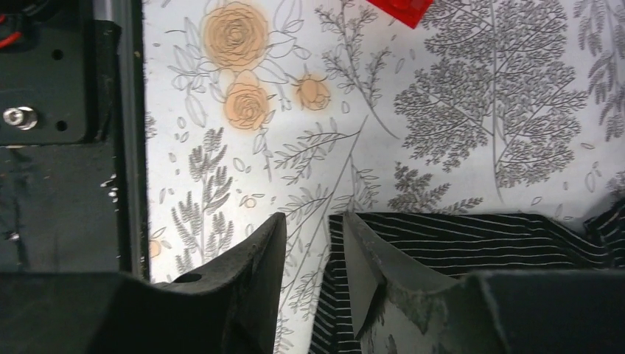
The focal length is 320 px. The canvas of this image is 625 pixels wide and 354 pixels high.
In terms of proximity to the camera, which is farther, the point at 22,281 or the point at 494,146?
the point at 494,146

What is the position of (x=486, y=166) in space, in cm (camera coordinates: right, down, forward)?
(9.9, -0.8, 18.4)

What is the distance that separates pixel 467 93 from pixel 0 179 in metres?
0.282

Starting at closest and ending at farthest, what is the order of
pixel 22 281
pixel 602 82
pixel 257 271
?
pixel 22 281 < pixel 257 271 < pixel 602 82

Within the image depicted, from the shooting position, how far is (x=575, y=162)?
18.2 centimetres

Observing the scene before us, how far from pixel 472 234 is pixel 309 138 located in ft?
0.360

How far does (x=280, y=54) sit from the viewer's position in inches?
7.27

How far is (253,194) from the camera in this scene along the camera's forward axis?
189 millimetres

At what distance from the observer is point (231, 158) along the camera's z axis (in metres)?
0.189

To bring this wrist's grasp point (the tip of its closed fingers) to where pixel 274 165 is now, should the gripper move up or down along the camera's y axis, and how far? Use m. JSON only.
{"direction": "up", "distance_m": 0.027}

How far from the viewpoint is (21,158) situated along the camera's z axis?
0.625 ft

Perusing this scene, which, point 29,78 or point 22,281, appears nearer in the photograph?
point 22,281

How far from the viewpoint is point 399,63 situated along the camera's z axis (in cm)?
18.2

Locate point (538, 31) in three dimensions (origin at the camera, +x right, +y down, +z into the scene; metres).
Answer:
(0.126, -0.085, 0.179)

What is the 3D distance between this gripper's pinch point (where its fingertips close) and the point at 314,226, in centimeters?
4.1

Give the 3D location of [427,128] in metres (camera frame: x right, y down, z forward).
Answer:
(0.065, -0.030, 0.184)

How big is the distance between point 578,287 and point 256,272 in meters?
0.066

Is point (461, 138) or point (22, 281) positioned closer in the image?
point (22, 281)

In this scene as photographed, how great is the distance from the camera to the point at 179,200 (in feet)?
0.627

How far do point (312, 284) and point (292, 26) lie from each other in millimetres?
152

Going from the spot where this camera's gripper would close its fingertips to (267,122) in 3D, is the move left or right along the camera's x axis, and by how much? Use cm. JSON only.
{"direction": "left", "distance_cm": 2.7}

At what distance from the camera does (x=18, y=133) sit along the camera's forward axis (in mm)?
184

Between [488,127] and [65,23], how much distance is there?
0.249 meters

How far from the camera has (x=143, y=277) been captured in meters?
0.194

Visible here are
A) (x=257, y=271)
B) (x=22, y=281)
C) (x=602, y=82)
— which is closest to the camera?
(x=22, y=281)

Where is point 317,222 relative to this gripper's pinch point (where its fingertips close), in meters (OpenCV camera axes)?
(0.002, 0.006, 0.040)

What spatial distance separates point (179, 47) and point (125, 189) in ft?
0.298
